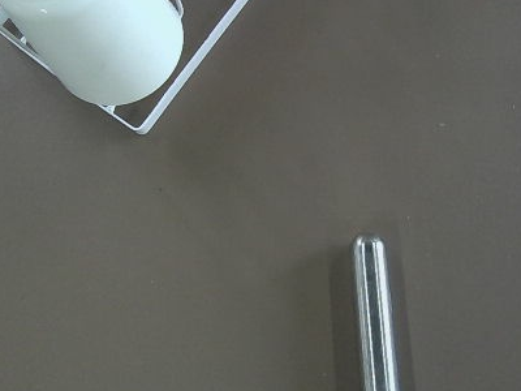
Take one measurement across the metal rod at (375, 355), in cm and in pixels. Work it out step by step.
True size ≈ 2.1 cm
Opposite edges: (361, 357), (395, 354)
Apparent size = √((395 − 361)² + (357 − 354)²) = 34 px
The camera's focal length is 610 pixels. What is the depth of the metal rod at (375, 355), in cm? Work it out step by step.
Distance = focal length × true size ÷ apparent size = 610 × 2.1 ÷ 34 = 37.7 cm
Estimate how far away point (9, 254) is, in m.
0.398
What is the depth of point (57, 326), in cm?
39.1
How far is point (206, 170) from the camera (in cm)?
40.8
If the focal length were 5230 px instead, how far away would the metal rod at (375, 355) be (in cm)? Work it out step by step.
Distance = focal length × true size ÷ apparent size = 5230 × 2.1 ÷ 34 = 323.0 cm
